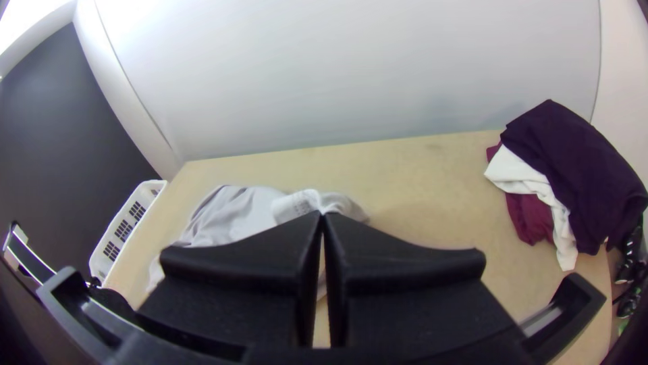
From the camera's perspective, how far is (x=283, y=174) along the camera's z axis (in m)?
0.553

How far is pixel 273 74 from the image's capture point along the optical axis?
630mm

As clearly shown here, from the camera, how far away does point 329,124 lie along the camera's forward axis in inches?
27.32

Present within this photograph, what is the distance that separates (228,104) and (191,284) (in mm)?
810

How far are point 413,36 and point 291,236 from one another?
0.532 m

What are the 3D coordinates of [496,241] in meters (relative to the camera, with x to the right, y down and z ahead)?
(0.249, 0.126, 0.250)

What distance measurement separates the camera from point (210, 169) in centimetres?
71.4

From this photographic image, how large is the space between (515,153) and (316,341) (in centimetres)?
40.2

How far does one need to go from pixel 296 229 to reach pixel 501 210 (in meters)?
0.361

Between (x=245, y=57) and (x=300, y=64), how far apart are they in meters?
0.178

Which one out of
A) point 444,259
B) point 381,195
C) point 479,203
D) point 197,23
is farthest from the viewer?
point 197,23

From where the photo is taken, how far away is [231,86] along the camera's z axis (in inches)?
27.58

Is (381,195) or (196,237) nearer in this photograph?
(381,195)

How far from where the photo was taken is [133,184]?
4.184 ft

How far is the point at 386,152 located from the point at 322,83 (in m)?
0.263

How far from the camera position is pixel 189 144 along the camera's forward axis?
100.8 centimetres

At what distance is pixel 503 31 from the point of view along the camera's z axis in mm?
355

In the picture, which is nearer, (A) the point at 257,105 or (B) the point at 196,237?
(B) the point at 196,237

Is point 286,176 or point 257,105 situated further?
point 257,105

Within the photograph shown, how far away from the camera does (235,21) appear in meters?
0.541

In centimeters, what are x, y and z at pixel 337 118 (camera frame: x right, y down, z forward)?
(3.9, -10.6, 67.0)

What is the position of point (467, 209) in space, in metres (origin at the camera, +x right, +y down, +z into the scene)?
(0.228, 0.087, 0.312)

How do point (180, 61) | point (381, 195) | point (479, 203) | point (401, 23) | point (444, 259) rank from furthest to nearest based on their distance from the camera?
point (180, 61), point (401, 23), point (381, 195), point (479, 203), point (444, 259)
